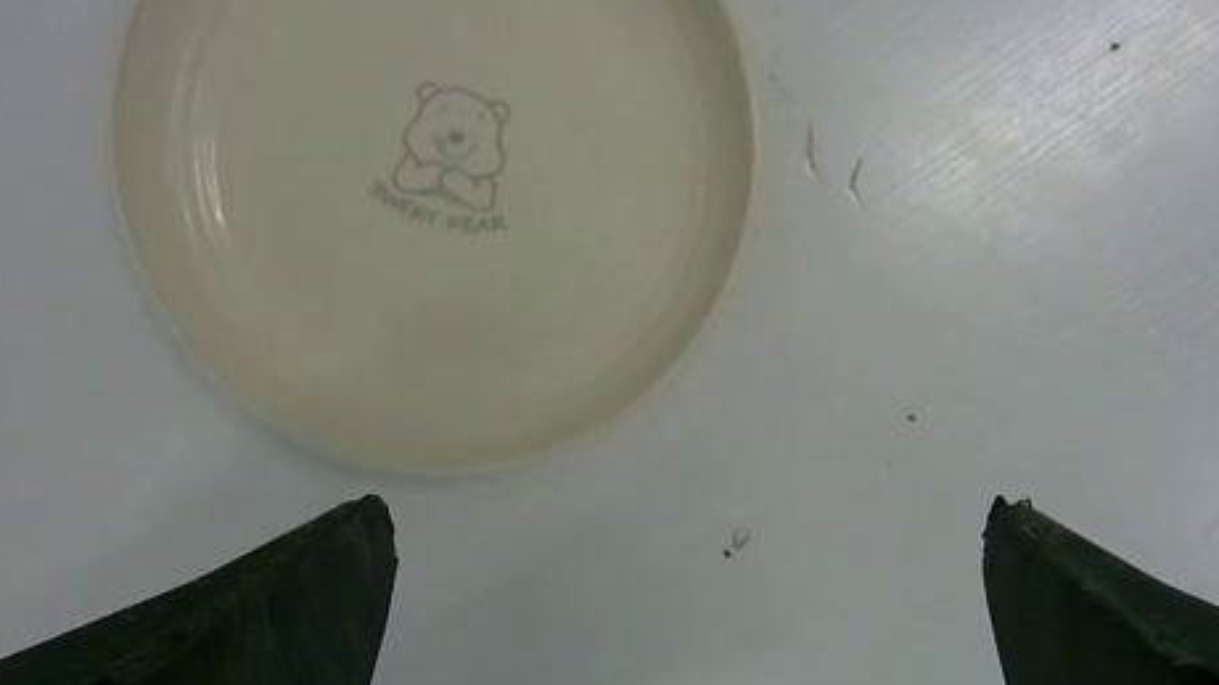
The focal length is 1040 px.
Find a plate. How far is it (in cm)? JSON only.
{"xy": [437, 138], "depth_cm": 32.8}
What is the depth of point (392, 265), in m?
0.334
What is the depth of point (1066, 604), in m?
0.114
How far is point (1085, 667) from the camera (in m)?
0.108
